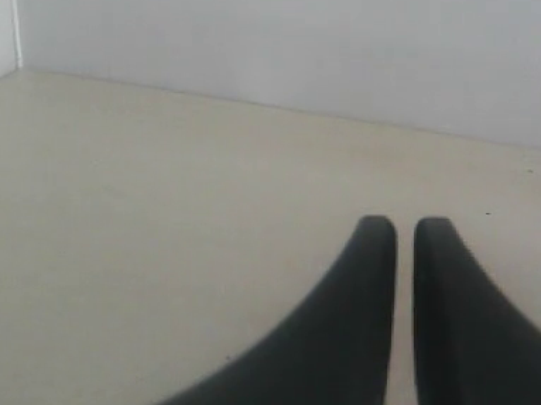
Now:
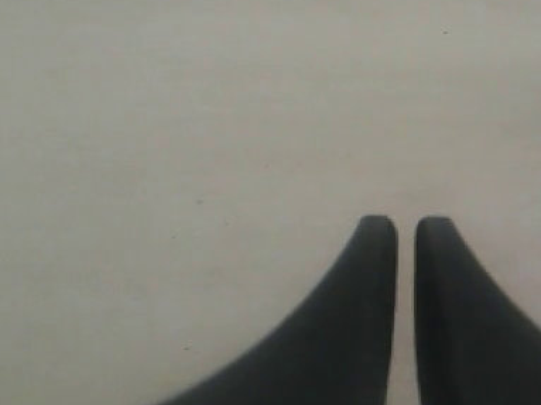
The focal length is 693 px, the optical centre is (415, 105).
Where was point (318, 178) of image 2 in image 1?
hidden
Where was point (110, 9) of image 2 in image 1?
[174, 148]
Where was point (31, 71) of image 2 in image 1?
[90, 200]
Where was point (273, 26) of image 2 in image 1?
[322, 189]
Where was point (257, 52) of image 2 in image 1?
[304, 214]
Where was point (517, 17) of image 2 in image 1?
out of view
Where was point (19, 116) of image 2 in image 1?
[69, 245]
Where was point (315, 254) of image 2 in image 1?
out of view
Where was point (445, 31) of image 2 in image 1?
[487, 222]
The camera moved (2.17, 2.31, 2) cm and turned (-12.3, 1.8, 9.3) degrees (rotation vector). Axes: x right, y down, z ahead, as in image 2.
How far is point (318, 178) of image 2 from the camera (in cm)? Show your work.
Match in image 1: hidden, so can't triangulate
Depth ≈ 41.0 cm
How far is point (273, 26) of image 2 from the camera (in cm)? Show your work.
Match in image 1: (322, 189)
Lens distortion: small
With the camera's turn undone = (322, 189) rotated by (12.3, -1.8, -9.3) degrees = (303, 56)
Disparity in x = 303 - 273 = 30 px
Pixels from centre = 303 - 415 = -112 px
Depth = (focal length × move right - pixels from centre × move ahead) / disparity = (693 × 2.17 - (-112) × 2) / 30 = (1503.81 - (-224)) / 30 = 1727.81 / 30 = 57.6 cm
